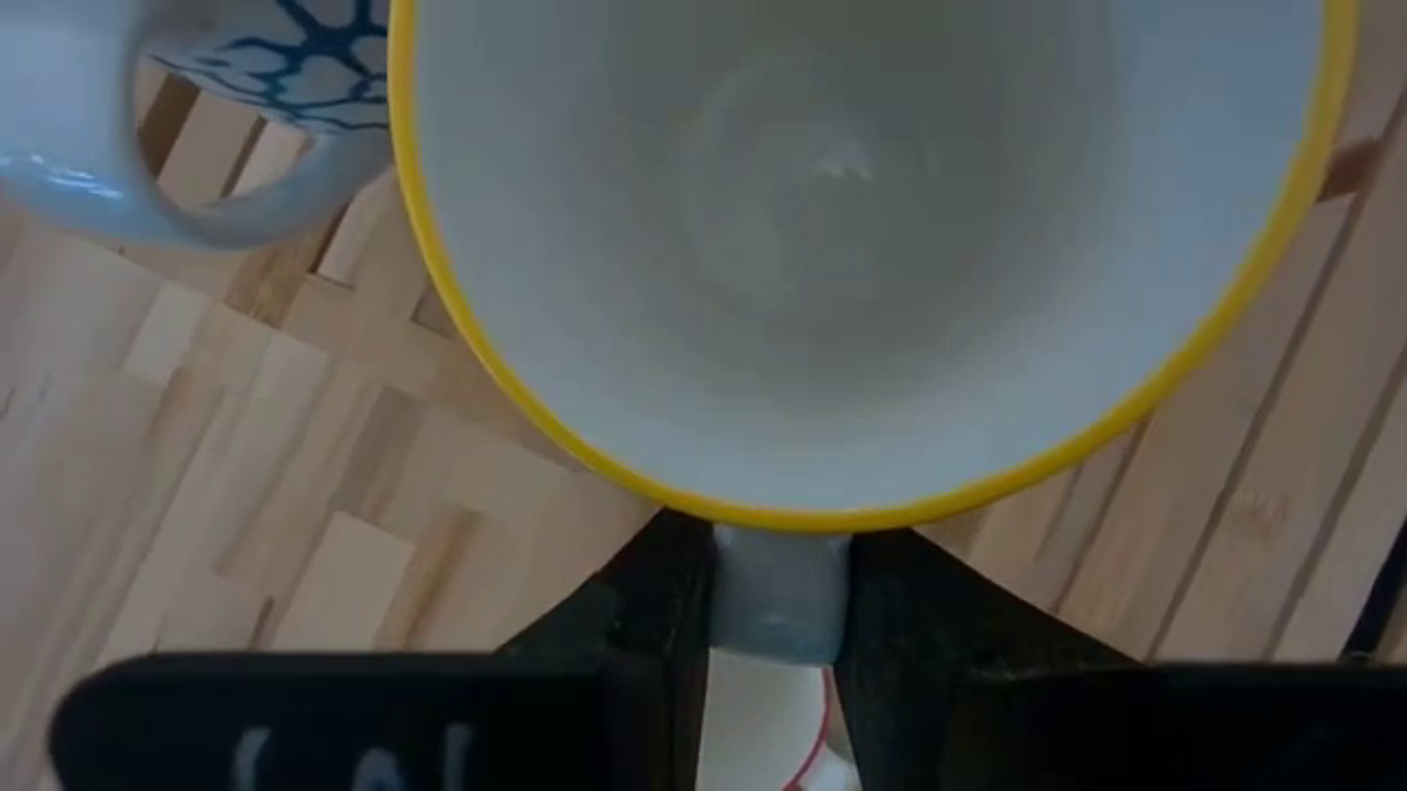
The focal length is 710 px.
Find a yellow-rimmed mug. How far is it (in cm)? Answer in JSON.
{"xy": [869, 244], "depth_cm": 11.1}
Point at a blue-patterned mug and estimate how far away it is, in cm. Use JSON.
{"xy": [267, 91], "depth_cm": 11.0}
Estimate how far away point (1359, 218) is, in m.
0.176
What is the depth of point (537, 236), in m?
0.086
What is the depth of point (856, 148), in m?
0.111
